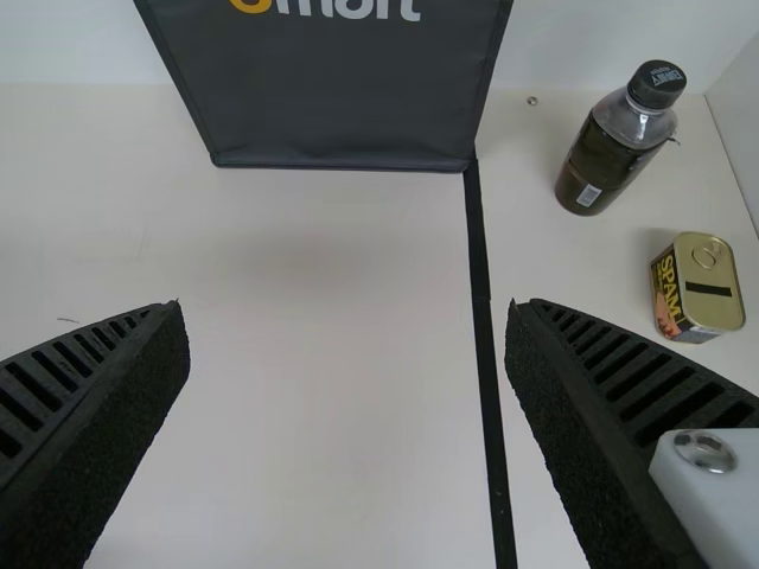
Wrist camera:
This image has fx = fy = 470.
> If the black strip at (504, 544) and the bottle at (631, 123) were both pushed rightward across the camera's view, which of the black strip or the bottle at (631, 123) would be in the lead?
The bottle
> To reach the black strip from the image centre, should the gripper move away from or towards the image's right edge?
Towards
